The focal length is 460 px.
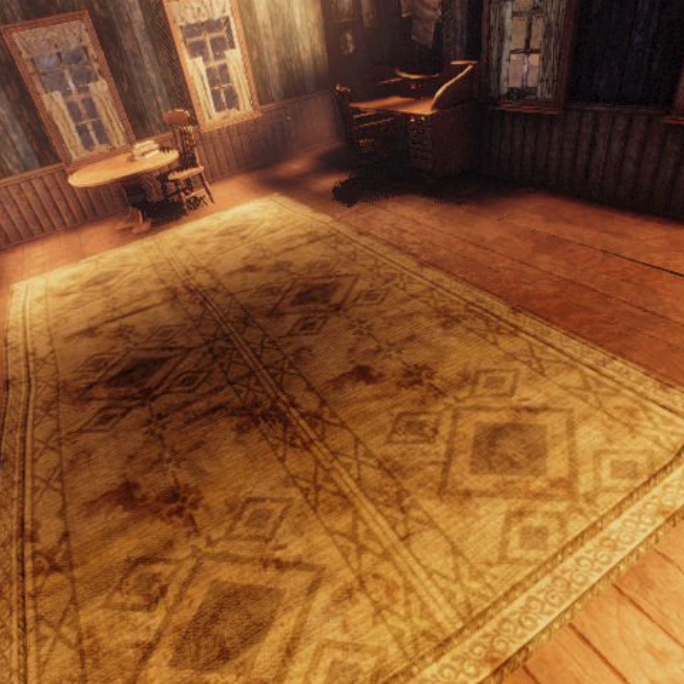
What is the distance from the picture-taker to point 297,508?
7.28 ft

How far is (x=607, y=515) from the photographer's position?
204cm

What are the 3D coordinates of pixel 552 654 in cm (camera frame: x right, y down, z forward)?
(74, 110, 169)

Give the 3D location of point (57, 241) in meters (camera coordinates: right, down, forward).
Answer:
(-4.00, -1.41, 6.09)

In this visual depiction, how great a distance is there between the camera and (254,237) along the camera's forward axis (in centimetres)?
501

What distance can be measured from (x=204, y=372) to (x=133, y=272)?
2.21 metres

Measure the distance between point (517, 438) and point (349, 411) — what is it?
35.5 inches

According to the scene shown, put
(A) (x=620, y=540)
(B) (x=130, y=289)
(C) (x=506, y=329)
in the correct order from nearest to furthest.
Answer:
1. (A) (x=620, y=540)
2. (C) (x=506, y=329)
3. (B) (x=130, y=289)

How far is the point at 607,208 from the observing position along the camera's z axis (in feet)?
14.6

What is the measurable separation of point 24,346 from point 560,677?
4303mm

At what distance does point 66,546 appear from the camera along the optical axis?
2.18 m

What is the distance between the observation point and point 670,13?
11.8ft

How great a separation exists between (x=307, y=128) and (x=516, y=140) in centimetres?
392

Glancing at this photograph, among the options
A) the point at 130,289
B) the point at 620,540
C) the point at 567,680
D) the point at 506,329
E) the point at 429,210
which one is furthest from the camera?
the point at 429,210

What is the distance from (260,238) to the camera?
4951 mm

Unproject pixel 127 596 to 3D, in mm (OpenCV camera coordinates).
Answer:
(-952, 1125, 1958)

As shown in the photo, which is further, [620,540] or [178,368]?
[178,368]

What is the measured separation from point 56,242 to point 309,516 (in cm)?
588

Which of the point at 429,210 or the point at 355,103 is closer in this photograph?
the point at 429,210

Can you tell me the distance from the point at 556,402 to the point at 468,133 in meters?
3.94

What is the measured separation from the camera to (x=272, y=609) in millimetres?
1858

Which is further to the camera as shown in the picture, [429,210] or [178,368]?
[429,210]

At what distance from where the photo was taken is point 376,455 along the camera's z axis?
242 cm
